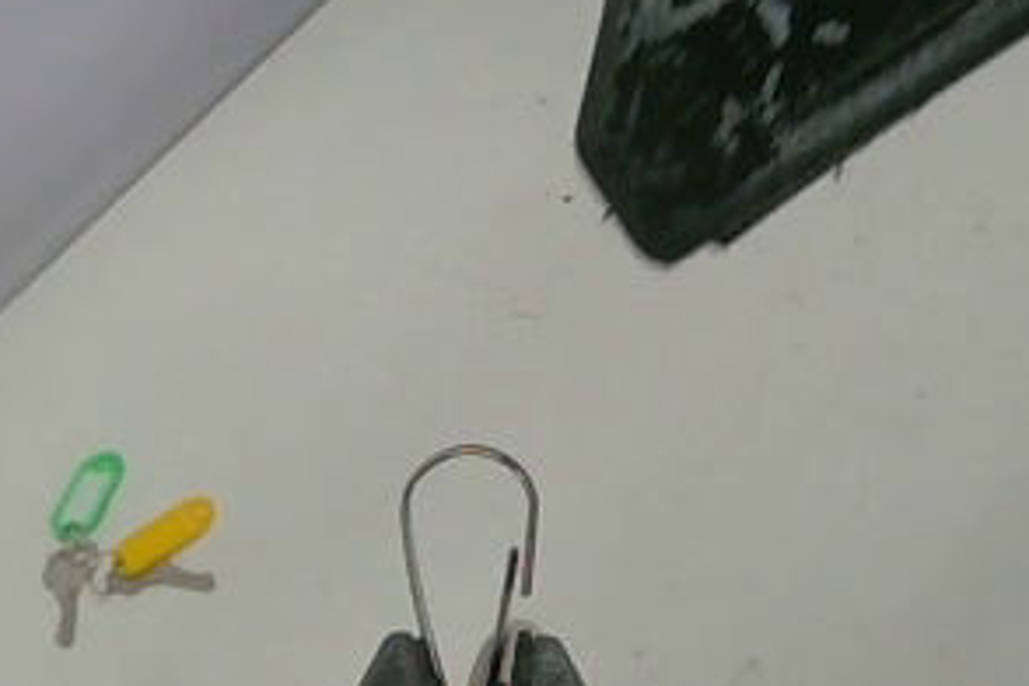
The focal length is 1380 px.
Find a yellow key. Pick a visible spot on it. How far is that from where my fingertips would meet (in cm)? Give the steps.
Where the fingertips would meet: pixel (492, 663), depth ≈ 14.9 cm
Yellow key: pixel (183, 526), depth ≈ 57.5 cm
Ahead = object depth − fingertip depth = 57.5 − 14.9 = 42.6 cm
Right of the fingertips ≈ -12.9 cm
Down from the fingertips ≈ -0.6 cm
Total distance = √(ahead² + right² + down²) = √(42.6² + (-12.9)² + (-0.6)²) = 44.5 cm
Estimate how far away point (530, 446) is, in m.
0.547
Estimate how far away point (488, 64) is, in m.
0.725
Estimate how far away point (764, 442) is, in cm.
51.1
